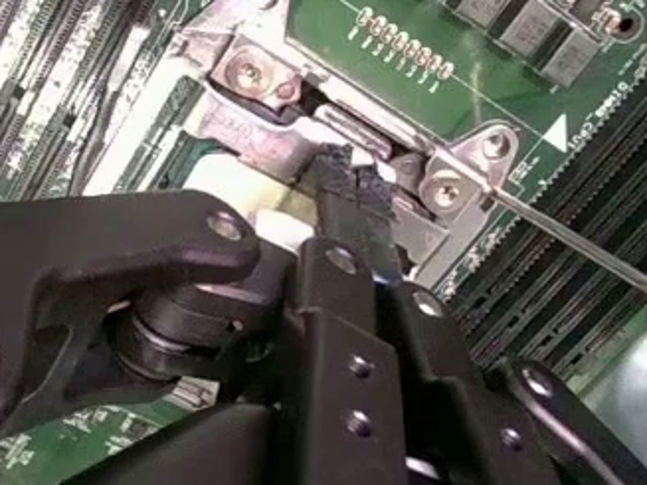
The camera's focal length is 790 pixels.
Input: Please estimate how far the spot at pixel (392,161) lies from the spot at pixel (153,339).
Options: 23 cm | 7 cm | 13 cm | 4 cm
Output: 7 cm
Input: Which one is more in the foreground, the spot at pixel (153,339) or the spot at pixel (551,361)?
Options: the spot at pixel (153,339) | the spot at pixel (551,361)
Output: the spot at pixel (153,339)
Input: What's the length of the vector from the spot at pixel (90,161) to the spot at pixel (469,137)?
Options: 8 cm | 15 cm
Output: 8 cm
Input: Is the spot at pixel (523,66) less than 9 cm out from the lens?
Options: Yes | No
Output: No
